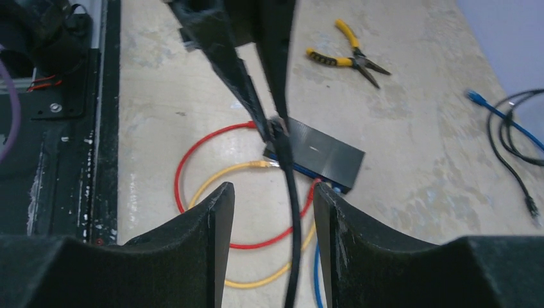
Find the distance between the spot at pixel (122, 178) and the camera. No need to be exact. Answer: About 39 cm.
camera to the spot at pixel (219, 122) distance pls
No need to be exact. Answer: Somewhere near 44 cm.
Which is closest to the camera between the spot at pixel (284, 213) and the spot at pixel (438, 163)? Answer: The spot at pixel (284, 213), it seems.
